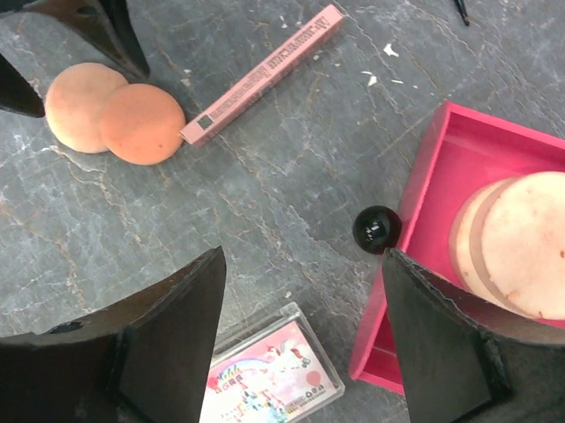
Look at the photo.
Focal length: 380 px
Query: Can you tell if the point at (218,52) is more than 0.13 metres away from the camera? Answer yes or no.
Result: yes
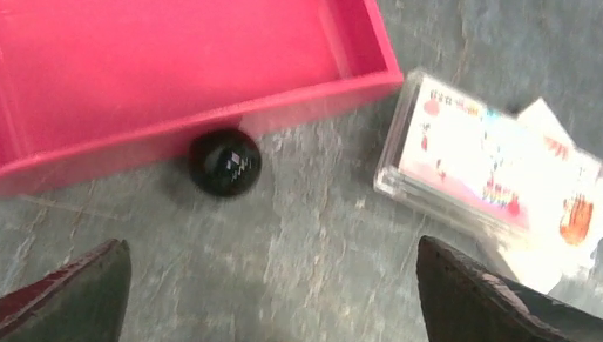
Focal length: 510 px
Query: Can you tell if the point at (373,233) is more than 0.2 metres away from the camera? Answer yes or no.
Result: yes
